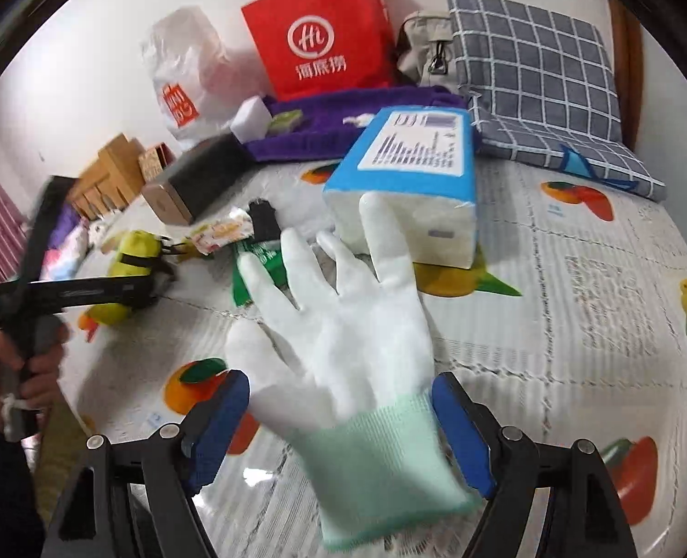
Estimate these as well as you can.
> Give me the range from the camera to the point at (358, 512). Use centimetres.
9.2 cm
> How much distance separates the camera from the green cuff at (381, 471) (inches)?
4.0 in
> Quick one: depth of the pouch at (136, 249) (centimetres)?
22.6 cm
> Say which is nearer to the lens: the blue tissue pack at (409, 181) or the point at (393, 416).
the point at (393, 416)
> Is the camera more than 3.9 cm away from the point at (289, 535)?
yes
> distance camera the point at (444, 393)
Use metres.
0.097 m
